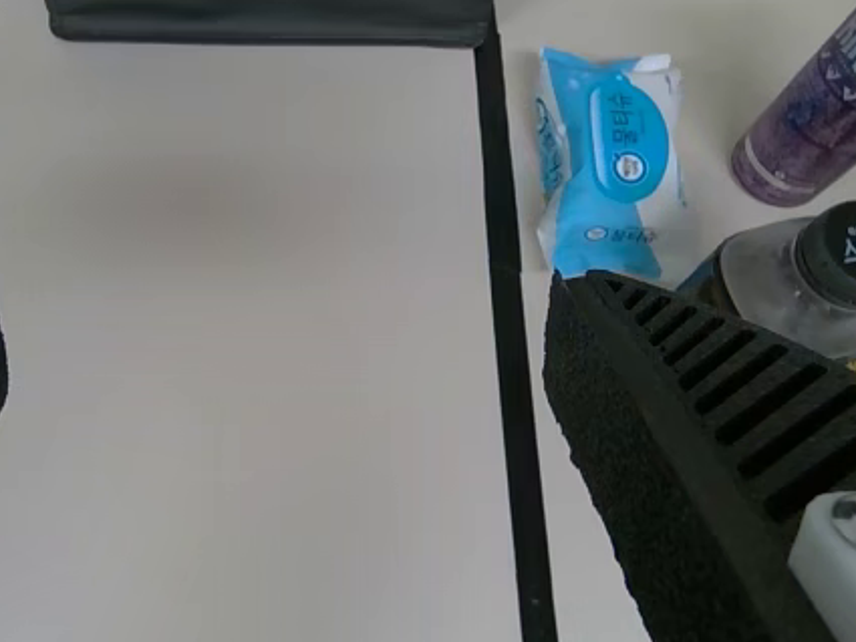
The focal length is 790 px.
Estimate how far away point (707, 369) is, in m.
0.089
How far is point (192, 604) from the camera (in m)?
0.395
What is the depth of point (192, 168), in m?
0.500
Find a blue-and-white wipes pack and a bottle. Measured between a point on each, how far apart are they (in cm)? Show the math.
Blue-and-white wipes pack: at (605, 115), depth ≈ 44.6 cm
Bottle: at (816, 280), depth ≈ 30.4 cm
Gap in the image plane ≈ 9.3 cm
Depth gap = 44.6 - 30.4 = 14.2 cm
Total distance = √(gap in the image plane² + depth gap²) = √(9.3² + 14.2²) = 17.0 cm
